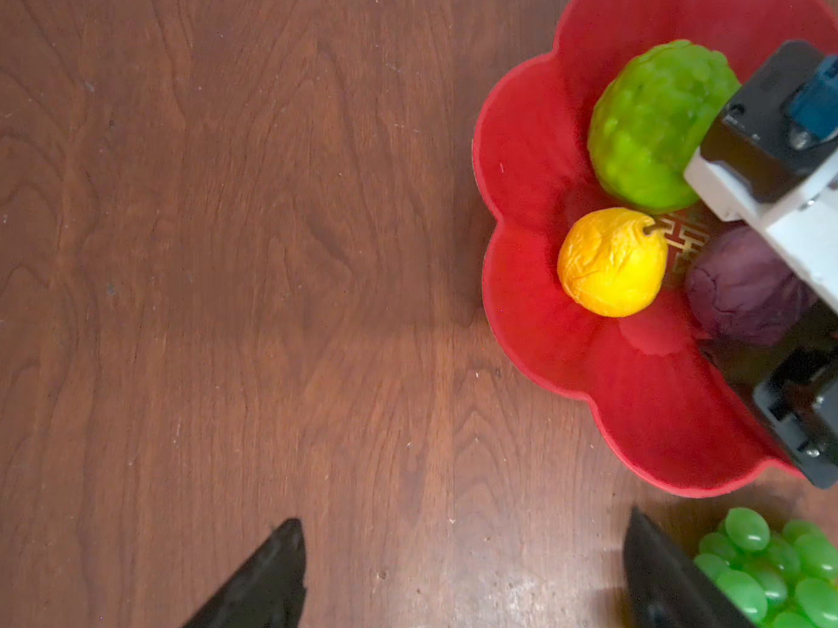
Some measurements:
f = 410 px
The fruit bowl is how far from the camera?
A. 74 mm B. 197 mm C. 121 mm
B
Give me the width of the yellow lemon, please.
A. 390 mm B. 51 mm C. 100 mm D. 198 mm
B
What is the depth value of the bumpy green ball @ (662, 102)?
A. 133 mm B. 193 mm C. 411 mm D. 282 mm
B
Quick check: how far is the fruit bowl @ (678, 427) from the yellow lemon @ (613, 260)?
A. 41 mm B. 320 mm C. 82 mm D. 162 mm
C
